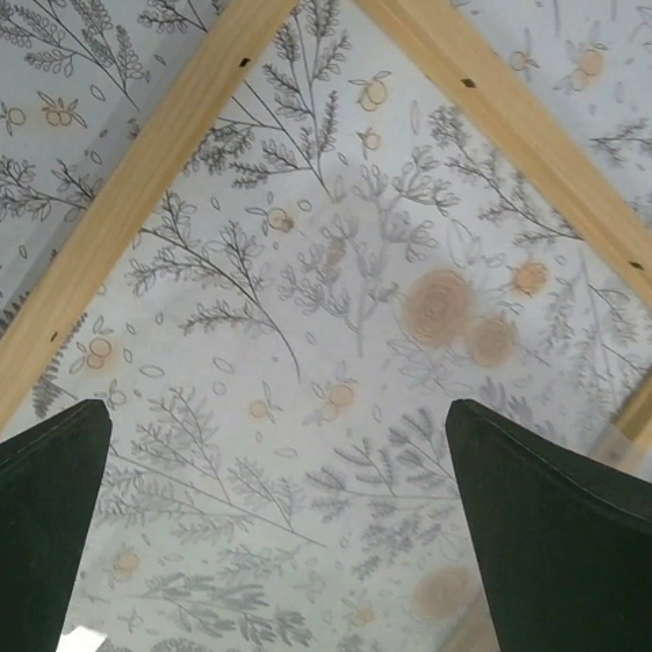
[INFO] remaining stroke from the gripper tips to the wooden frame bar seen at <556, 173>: 6.5 in.
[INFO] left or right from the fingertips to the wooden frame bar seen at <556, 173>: Right.
